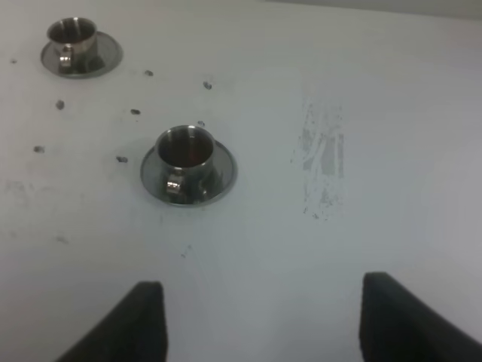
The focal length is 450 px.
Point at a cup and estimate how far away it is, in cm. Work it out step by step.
Pixel: (72, 35)
Opposite edges: (53, 44), (96, 44)
Size in the image = 96 - 53 = 43 px
Actual size ~ 5.0 cm
Depth = focal length * actual size / size in the image = 450 * 5.0 / 43 = 52.3 cm
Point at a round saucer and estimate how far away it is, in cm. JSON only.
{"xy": [220, 181], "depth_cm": 45.2}
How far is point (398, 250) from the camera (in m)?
0.420
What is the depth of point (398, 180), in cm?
47.5
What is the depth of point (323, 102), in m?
0.550
